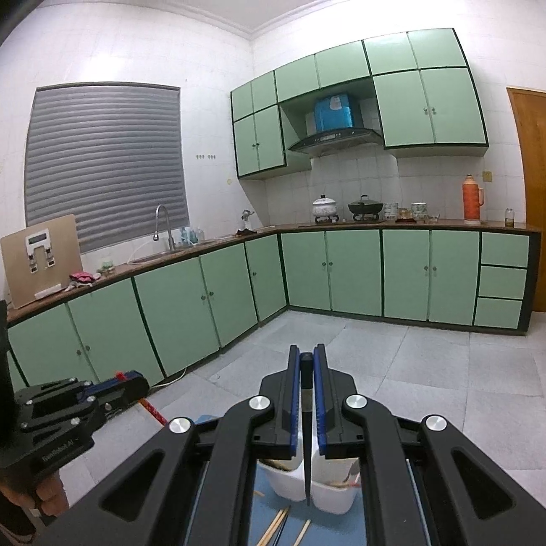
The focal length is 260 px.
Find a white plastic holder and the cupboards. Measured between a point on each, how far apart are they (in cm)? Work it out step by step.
White plastic holder: pixel (331, 498), depth ≈ 27.0 cm
Cupboards: pixel (352, 273), depth ≈ 207.1 cm
Difference across the image ≈ 52.6 cm
Depth difference = 207.1 - 27.0 = 180.1 cm
Straight-line distance = √(difference across the image² + depth difference²) = √(52.6² + 180.1²) = 187.6 cm
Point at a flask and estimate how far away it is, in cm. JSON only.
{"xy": [471, 198], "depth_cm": 144.6}
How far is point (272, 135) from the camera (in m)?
2.146
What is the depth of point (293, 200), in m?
2.785
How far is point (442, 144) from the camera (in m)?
1.455
